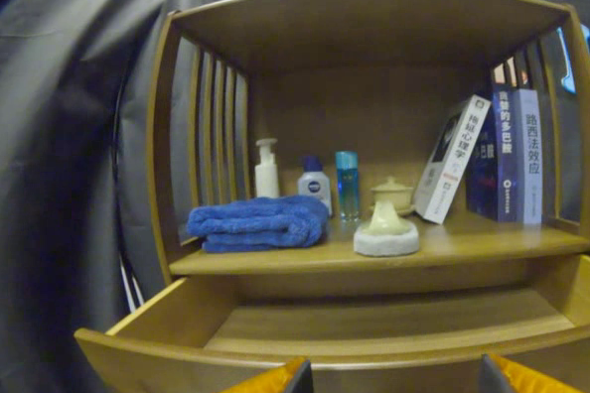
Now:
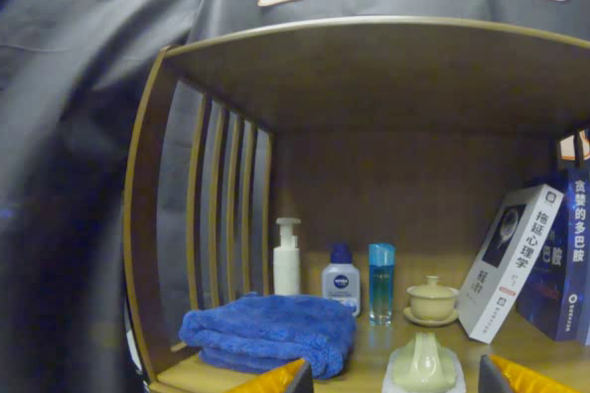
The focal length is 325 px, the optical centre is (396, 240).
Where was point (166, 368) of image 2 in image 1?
[177, 260]
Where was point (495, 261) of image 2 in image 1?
[440, 158]
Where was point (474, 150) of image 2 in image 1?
[419, 78]
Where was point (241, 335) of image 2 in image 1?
[239, 217]
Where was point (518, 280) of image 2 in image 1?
[459, 167]
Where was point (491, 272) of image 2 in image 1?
[437, 167]
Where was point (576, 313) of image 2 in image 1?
[512, 196]
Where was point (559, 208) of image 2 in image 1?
[487, 112]
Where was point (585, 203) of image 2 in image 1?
[508, 108]
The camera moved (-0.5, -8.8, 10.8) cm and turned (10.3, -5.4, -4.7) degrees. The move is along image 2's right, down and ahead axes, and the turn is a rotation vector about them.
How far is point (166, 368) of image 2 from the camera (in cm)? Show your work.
In image 1: (177, 260)
Lens distortion: too large to triangulate
Depth ≈ 25.1 cm
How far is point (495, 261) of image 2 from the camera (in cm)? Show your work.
In image 1: (440, 158)
Lens distortion: too large to triangulate
Depth ≈ 45.7 cm
